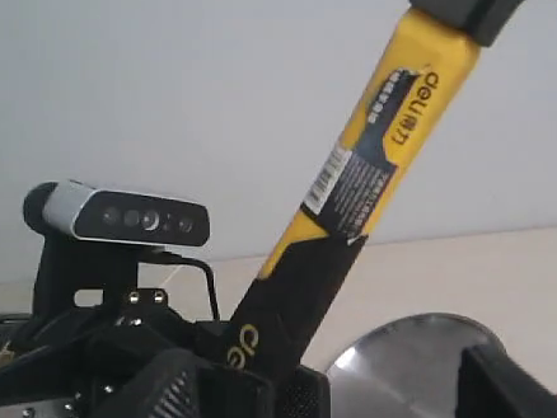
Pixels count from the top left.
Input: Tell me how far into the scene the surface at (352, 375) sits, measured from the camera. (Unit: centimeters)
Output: 64.2 centimeters
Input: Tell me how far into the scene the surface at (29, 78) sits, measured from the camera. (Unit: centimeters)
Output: 94.8 centimeters
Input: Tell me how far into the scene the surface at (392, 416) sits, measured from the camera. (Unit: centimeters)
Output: 57.6 centimeters
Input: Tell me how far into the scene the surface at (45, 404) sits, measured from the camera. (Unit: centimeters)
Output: 21.7 centimeters
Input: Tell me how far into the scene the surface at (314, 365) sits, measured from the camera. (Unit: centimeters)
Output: 70.6 centimeters
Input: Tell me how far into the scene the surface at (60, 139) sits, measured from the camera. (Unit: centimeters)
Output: 101.0 centimeters
